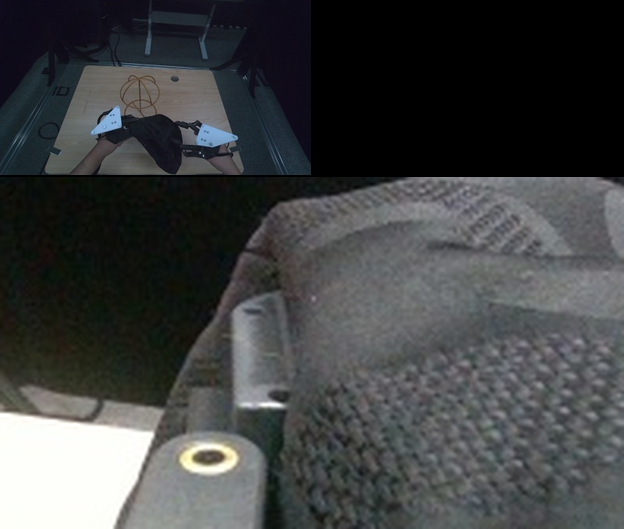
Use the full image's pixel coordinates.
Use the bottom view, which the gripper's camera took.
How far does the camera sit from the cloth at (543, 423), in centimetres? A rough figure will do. approximately 7 cm
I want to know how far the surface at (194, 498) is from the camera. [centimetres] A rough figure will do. approximately 7 cm
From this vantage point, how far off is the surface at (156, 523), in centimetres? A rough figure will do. approximately 7 cm
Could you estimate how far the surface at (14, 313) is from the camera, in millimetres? approximately 1520 mm
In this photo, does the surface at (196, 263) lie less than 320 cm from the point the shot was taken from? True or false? true
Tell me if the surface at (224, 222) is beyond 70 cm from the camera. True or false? true
